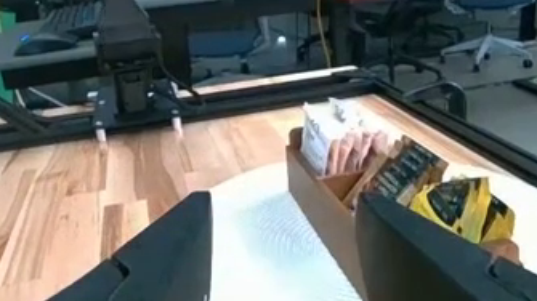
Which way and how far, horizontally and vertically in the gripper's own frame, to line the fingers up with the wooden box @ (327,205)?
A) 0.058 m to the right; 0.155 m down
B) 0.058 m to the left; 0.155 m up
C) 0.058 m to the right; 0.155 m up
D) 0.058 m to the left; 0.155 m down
A

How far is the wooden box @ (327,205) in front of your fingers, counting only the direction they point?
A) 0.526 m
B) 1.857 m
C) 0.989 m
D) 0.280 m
D

